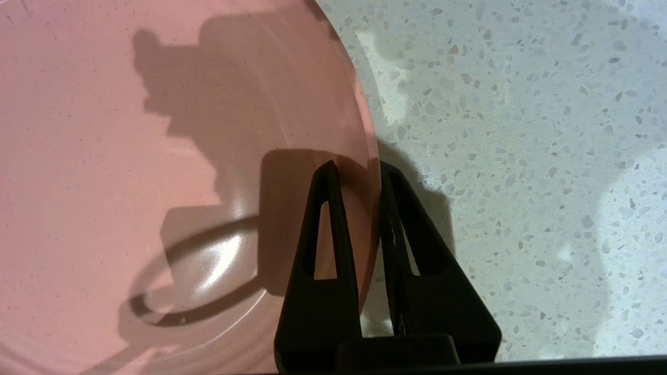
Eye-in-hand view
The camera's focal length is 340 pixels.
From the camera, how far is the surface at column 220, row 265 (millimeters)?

Around 146mm

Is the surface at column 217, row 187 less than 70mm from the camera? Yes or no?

No

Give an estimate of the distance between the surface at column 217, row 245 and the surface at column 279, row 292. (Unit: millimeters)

Around 34mm

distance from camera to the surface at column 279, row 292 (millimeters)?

Around 148mm

